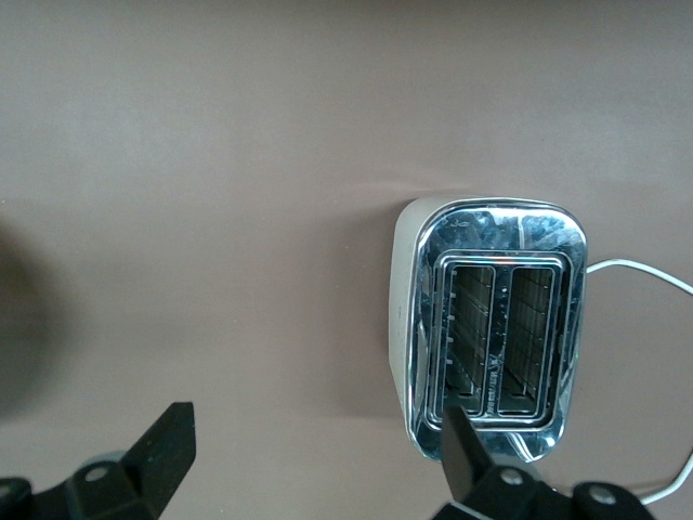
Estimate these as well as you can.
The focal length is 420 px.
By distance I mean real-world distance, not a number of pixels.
The spot at (656,505) lies at a distance from the spot at (504,459) of about 16.1 in.
Relative to the camera, the spot at (504,459) sits at a depth of 15.1 in.
The distance from the camera to the spot at (198,295) is 21.2 in.
The camera sees the spot at (239,457) at a depth of 22.8 in.
The range offset of the spot at (656,505) beyond the spot at (42,145) is 3.9 in.
